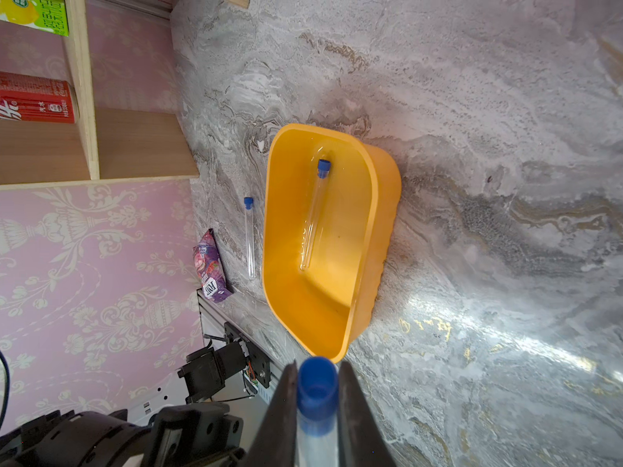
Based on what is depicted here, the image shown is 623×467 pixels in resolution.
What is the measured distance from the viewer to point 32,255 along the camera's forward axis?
0.594 m

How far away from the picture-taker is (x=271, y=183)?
0.331 meters

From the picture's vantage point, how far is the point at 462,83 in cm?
21.3

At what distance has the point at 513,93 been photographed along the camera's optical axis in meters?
0.191

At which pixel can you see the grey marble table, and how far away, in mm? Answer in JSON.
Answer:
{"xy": [507, 121], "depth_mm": 196}

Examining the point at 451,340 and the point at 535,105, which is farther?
the point at 451,340

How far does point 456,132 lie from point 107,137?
0.699 meters

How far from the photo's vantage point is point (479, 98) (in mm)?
207

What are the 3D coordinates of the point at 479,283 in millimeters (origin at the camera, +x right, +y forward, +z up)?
(149, 231, -41)

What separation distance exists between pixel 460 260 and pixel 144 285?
81.0 cm

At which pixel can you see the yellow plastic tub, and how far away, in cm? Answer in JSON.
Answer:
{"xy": [384, 211], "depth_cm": 24.0}

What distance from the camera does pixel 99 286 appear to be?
0.687 metres

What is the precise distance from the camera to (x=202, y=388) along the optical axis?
0.529 metres

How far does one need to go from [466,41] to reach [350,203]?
17.5 cm

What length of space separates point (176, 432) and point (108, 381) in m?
0.787

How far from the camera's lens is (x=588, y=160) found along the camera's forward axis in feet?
0.555

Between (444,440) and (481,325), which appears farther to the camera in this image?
(444,440)

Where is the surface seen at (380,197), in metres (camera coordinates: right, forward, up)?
(0.059, 0.221, 0.028)

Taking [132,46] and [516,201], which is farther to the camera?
[132,46]
